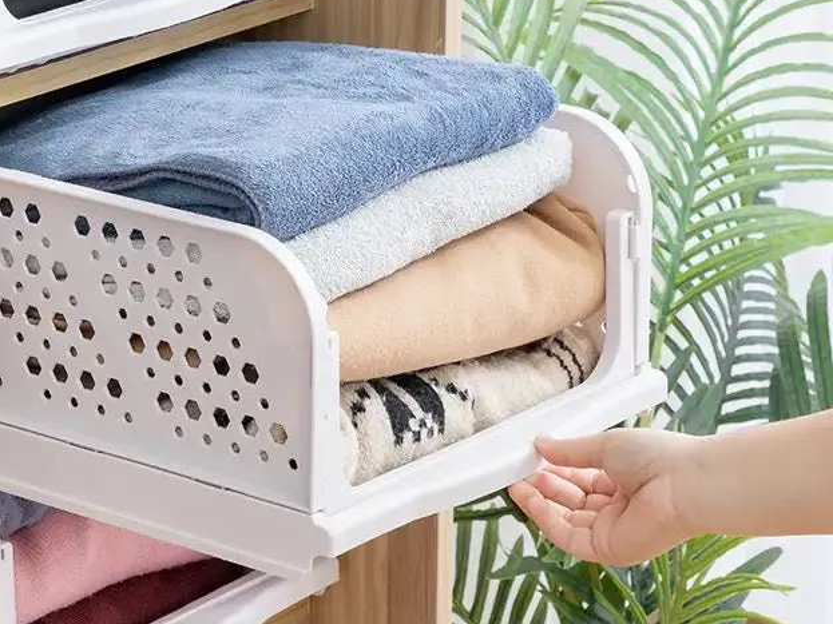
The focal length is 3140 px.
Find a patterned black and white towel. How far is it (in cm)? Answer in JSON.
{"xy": [455, 400], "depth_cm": 197.0}
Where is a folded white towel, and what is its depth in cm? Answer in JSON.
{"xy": [432, 214], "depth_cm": 198.0}
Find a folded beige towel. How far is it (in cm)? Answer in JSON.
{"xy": [475, 295], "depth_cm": 198.9}
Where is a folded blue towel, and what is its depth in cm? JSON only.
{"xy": [274, 127], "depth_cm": 195.9}
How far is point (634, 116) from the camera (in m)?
2.487
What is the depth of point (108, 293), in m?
1.922
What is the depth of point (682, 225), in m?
2.487
